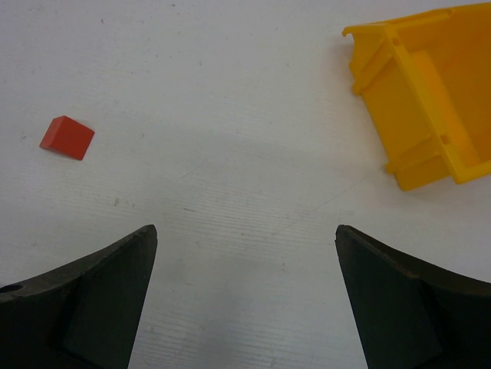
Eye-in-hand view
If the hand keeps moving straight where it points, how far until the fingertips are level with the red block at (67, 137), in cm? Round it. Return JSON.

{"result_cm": 11}

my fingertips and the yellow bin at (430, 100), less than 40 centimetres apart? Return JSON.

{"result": true}

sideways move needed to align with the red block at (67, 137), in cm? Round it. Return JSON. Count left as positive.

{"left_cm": 15}

